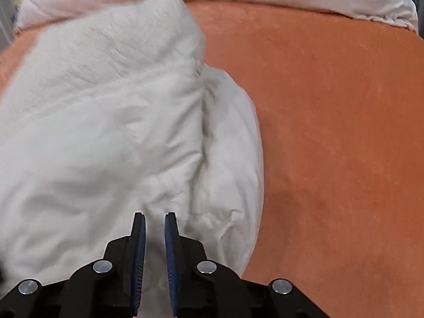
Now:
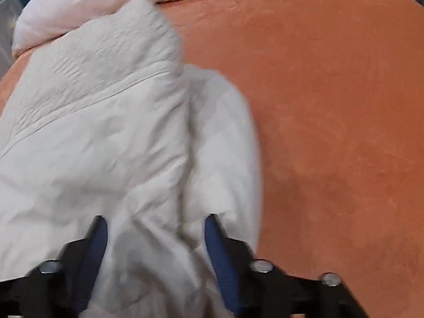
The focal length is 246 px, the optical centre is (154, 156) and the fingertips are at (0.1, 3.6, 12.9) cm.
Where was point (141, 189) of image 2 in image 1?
[154, 180]
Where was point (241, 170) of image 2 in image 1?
[249, 172]
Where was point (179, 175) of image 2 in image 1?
[193, 171]
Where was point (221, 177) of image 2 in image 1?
[232, 176]
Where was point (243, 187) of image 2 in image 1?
[250, 189]
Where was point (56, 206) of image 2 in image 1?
[68, 193]
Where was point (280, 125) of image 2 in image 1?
[279, 134]
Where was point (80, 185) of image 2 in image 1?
[96, 172]
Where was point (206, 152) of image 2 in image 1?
[217, 150]
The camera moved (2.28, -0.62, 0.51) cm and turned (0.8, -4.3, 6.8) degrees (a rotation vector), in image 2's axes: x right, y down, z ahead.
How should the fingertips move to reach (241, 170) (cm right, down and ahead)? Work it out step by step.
In image 1: (249, 172)
Lens distortion: too large to triangulate
Depth ≈ 14.3 cm
Right of the camera = (x − centre x) × depth ÷ focal length = (241 − 154) × 14.3 ÷ 246 = 5.1 cm
Down from the camera = (y − centre y) × depth ÷ focal length = (170 − 156) × 14.3 ÷ 246 = 0.8 cm
From the fingertips = (right, down, depth) − fingertips = (5.1, 0.8, 14.3) − (0.1, 3.6, 12.9) = (5.0, -2.8, 1.4) cm
Between the fingers? no
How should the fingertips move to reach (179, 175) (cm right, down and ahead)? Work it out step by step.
In image 1: (193, 171)
Lens distortion: small
With the camera's turn undone = (193, 171) rotated by (-0.8, 4.3, -6.8) degrees = (214, 169)
Shift in x = 214 − 179 = 35 px
Pixels from centre = 214 − 154 = 60 px
Depth = (focal length × move right − pixels from centre × move ahead) ÷ shift = (246 × 2.28 − 60 × 0.51) ÷ 35 = (560.88 − 30.6) ÷ 35 = 530.28 ÷ 35 = 15.2 cm
Right of the camera = (x − centre x) × depth ÷ focal length = (179 − 154) × 15.2 ÷ 246 = 1.5 cm
Down from the camera = (y − centre y) × depth ÷ focal length = (175 − 156) × 15.2 ÷ 246 = 1.2 cm
From the fingertips = (right, down, depth) − fingertips = (1.5, 1.2, 15.2) − (0.1, 3.6, 12.9) = (1.4, -2.4, 2.3) cm
Between the fingers? no
